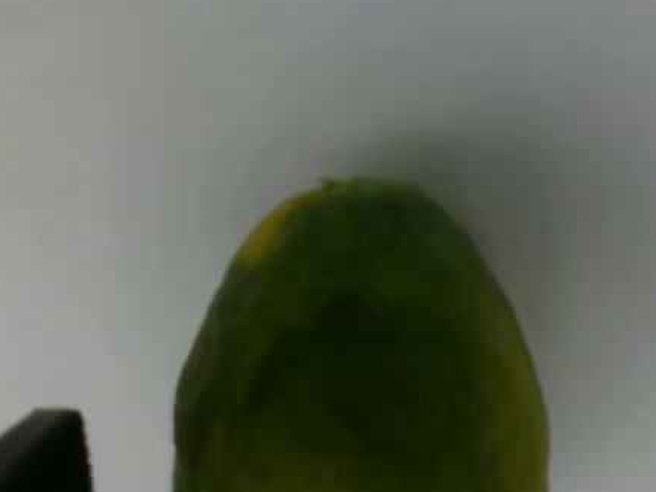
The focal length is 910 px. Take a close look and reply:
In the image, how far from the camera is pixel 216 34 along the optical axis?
17.2 centimetres

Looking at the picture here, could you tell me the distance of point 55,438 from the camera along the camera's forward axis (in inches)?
4.38

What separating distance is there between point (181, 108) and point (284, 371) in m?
0.068

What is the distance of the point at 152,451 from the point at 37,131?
0.068 metres

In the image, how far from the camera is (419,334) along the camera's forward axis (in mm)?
129

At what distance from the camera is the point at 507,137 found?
0.560ft

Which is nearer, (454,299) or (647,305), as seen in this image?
(454,299)

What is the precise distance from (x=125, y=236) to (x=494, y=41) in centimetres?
8.0

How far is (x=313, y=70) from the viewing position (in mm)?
171

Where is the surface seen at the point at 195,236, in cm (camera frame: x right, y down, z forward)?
(-2.6, -0.2, 18.1)

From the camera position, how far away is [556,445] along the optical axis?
183mm

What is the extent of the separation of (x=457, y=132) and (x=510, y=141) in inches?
0.40

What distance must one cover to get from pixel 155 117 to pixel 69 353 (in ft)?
0.168

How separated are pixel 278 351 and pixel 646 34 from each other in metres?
0.091

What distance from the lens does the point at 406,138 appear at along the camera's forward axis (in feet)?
0.566

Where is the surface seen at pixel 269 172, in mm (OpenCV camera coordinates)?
(-11, -14, 176)

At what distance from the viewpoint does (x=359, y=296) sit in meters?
0.131

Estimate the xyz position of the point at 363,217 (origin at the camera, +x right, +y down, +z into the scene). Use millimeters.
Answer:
(5, -4, 138)

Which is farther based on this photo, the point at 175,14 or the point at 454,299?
the point at 175,14

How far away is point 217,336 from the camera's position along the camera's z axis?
142 millimetres

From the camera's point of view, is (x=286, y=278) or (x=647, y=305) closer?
(x=286, y=278)
